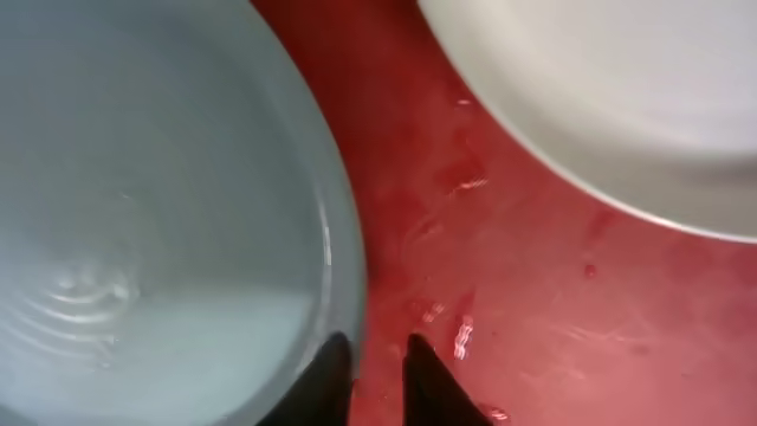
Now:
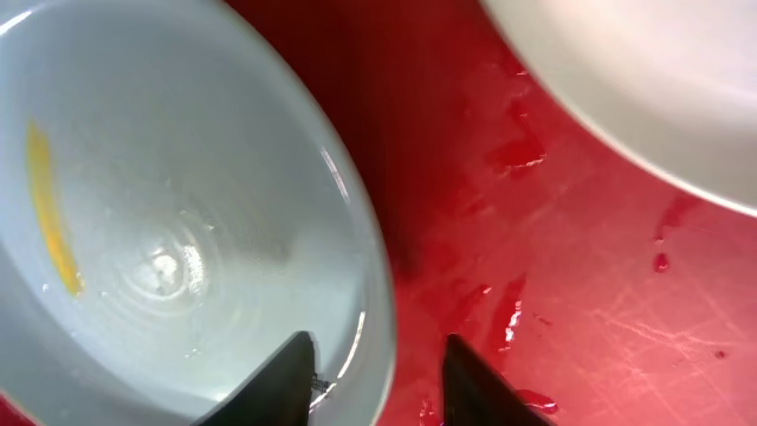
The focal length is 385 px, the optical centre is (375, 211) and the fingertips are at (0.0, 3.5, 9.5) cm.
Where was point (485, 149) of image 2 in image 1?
[433, 172]
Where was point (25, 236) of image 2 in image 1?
out of view
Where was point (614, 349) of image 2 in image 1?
[553, 354]
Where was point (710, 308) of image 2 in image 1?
[630, 309]
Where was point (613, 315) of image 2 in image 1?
[551, 322]
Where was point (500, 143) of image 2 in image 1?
[447, 167]
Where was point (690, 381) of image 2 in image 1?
[617, 376]
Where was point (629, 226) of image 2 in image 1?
[561, 240]
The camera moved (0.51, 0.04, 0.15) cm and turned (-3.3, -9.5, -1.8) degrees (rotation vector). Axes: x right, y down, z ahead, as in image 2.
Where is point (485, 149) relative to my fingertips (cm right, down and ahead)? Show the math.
In image 1: (433, 172)
Lens distortion: small
Without the rotation = (433, 172) rotated by (3.3, 9.5, 1.8) degrees = (503, 150)
Parallax in x = 503 − 485 = 18 px
Pixels from centre = 503 − 375 = 128 px
Depth = (focal length × move right − pixels from centre × move ahead) / parallax = (385 × 0.51 − 128 × 0.15) / 18 = (196.35 − 19.2) / 18 = 177.15 / 18 = 9.8 cm
Right of the camera = (x − centre x) × depth / focal length = (485 − 375) × 9.8 / 385 = 2.8 cm
Down from the camera = (y − centre y) × depth / focal length = (149 − 211) × 9.8 / 385 = -1.6 cm
From the fingertips = (right, down, depth) − fingertips = (2.8, -1.6, 9.8) − (0.0, 3.5, 9.5) = (2.8, -5.1, 0.3) cm
Would closing now pinch that exact spot? no
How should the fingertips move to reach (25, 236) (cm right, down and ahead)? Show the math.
In image 1: out of view, so can't triangulate
Estimated depth ≈ 13.0 cm
Right of the camera ≈ -12.0 cm
Down from the camera ≈ 0.8 cm
From the fingertips = (right, down, depth) − fingertips = (-12.0, 0.8, 13.0) − (0.0, 3.5, 9.5) = (-12.0, -2.7, 3.5) cm
Would closing now pinch that exact spot? no
